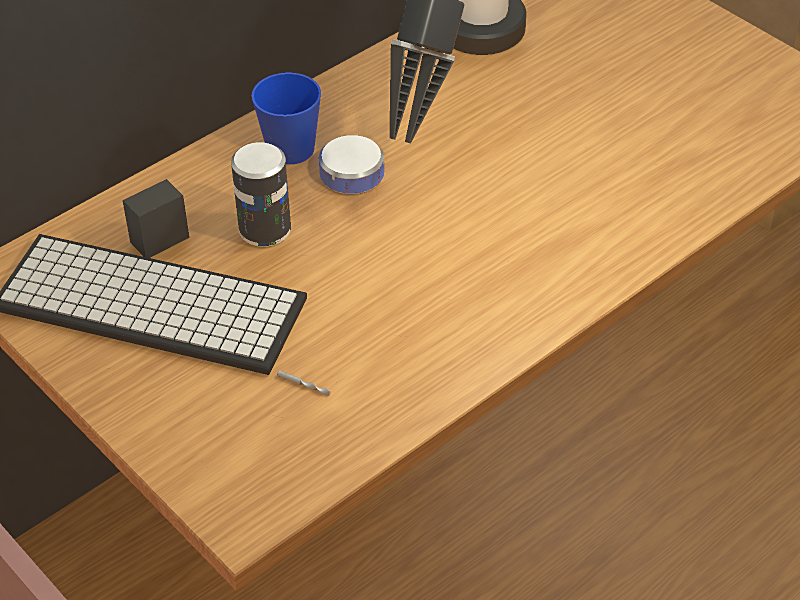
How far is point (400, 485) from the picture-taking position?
2886 millimetres

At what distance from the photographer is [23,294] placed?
1915mm

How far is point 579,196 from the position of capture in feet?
6.73

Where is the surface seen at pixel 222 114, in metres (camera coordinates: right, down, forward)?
(-0.288, -0.301, 2.576)

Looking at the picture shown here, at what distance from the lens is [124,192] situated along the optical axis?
206.6 cm

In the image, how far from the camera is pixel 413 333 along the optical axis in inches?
74.26

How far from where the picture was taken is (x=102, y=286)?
1.92 metres

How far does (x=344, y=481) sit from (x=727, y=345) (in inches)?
61.21

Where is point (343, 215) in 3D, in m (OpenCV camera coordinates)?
(-0.072, -0.108, 2.031)

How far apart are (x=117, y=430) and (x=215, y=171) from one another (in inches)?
17.57

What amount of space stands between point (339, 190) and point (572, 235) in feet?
1.01

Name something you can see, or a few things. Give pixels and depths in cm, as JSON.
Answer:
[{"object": "keyboard", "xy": [152, 303], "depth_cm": 190.2}, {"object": "cup", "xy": [288, 113], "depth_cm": 212.1}]

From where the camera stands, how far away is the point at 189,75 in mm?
2476

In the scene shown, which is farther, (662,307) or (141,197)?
(662,307)

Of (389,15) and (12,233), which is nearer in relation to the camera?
(12,233)

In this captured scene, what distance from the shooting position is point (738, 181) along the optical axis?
206.7 cm

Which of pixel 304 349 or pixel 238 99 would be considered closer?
pixel 304 349

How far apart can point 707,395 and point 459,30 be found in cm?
108.8
